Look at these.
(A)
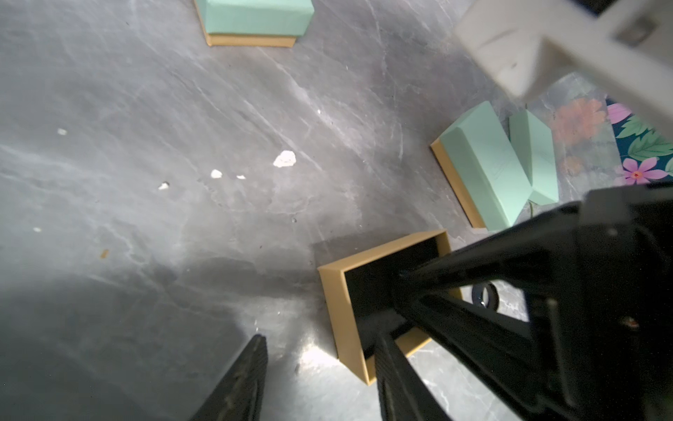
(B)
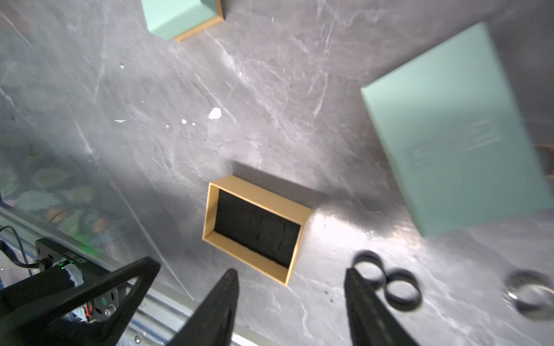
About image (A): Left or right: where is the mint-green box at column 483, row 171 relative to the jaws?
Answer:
Right.
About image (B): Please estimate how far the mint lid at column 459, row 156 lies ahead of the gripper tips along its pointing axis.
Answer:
Looks like 0.021 meters.
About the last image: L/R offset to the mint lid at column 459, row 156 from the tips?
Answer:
Should be 0.079 meters to the right.
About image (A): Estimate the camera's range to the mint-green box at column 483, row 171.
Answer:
I'd say 0.165 meters.
